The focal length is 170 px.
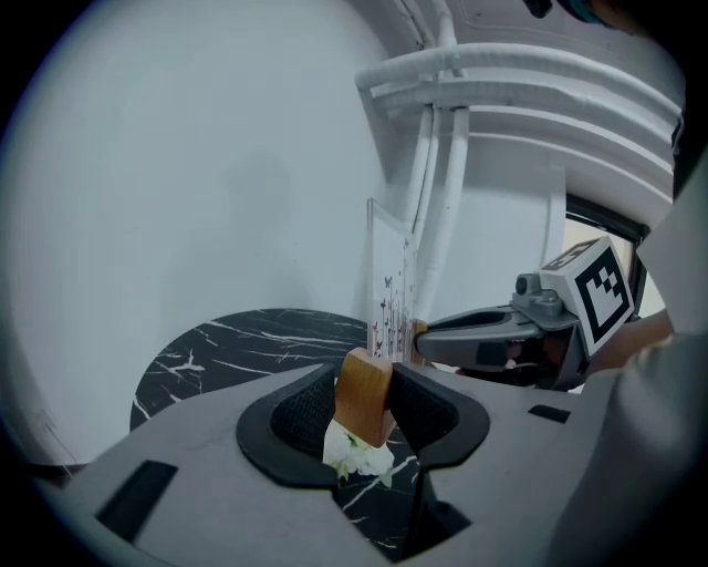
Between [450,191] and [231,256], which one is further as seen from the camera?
[450,191]

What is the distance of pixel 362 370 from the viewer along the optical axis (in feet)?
0.314

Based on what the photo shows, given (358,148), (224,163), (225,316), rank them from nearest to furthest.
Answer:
(224,163), (225,316), (358,148)

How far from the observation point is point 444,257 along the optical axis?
720 millimetres

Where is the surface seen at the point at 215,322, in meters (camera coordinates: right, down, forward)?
(-0.464, 0.130, 0.448)

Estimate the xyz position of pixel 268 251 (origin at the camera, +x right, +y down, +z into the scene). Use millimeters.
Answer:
(-336, -121, 593)

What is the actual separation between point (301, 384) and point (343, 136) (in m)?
0.989

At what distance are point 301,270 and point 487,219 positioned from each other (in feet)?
3.295

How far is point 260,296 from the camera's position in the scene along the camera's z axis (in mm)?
612

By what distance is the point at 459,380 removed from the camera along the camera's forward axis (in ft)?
0.236

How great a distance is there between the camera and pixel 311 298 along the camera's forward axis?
2.697 ft

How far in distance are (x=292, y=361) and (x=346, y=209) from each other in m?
0.754

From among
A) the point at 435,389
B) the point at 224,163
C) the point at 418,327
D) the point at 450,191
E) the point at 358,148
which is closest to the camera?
the point at 435,389

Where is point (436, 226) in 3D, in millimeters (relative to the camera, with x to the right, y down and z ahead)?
(380, -269, 720)

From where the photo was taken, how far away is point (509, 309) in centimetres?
13.7

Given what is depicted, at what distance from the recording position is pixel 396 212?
1012 millimetres

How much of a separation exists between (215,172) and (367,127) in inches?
33.76

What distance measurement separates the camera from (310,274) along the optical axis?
77.9 centimetres

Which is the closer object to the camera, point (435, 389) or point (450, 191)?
point (435, 389)

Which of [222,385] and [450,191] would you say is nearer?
[222,385]

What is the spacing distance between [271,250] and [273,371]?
44.3 centimetres

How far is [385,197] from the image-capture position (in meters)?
1.046

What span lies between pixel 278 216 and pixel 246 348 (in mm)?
476
